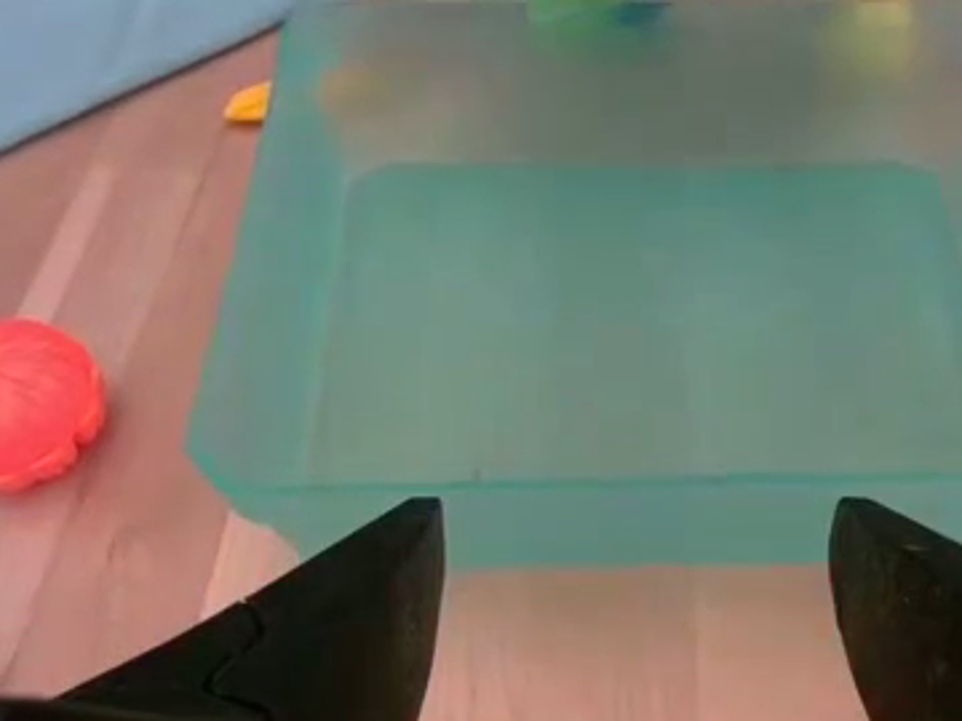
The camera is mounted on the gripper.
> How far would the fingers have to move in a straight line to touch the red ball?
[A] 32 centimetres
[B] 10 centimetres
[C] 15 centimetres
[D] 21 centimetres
D
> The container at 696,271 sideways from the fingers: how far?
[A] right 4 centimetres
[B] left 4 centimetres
A
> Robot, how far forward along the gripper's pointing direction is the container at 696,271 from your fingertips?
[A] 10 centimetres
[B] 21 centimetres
B
